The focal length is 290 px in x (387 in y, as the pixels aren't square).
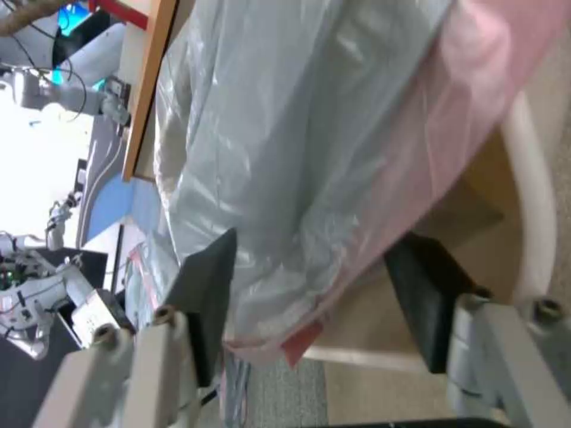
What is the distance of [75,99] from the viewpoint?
144.1 cm

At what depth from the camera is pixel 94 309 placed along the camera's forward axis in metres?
0.231

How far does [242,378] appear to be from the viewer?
2.959 feet

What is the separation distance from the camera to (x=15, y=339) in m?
1.644

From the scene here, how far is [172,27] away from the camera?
295mm
